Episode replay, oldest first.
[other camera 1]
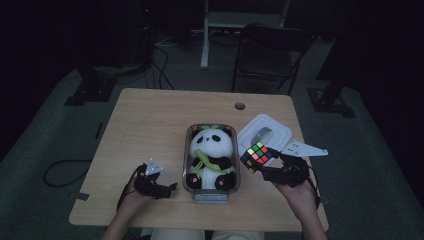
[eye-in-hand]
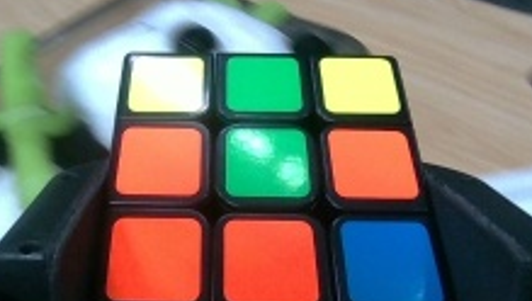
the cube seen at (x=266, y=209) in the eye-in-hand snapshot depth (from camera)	9.1 cm
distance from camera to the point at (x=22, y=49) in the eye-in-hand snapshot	20.6 cm
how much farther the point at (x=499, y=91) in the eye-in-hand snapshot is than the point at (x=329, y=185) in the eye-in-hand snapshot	34.6 cm
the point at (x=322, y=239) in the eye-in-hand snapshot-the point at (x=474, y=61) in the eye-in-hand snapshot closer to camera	the point at (x=322, y=239) in the eye-in-hand snapshot
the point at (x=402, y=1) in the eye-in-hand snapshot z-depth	54.5 cm
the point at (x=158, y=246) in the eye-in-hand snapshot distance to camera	8.6 cm
